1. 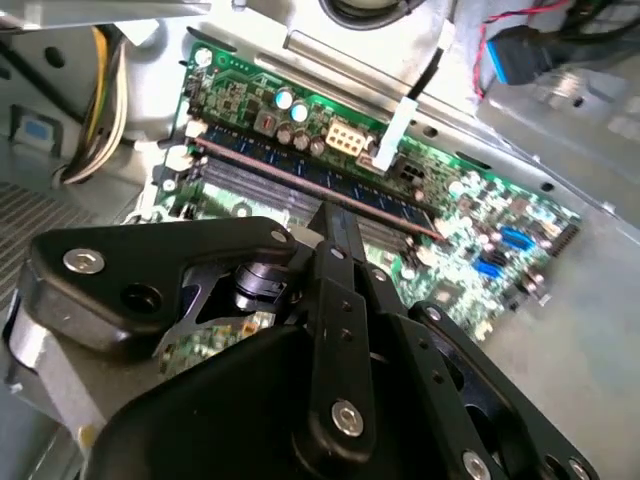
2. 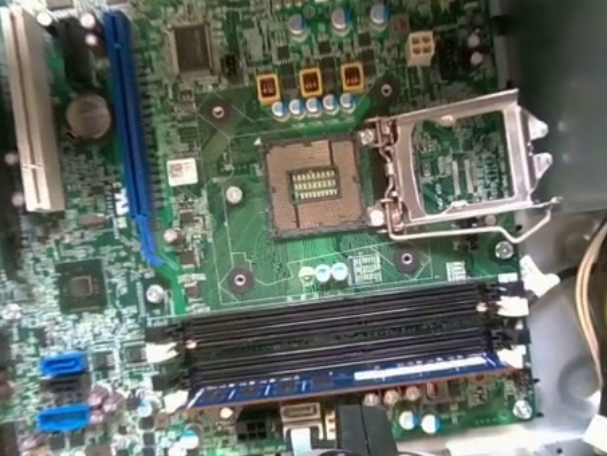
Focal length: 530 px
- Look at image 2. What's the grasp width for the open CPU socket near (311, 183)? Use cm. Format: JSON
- {"answer_cm": 4.0}
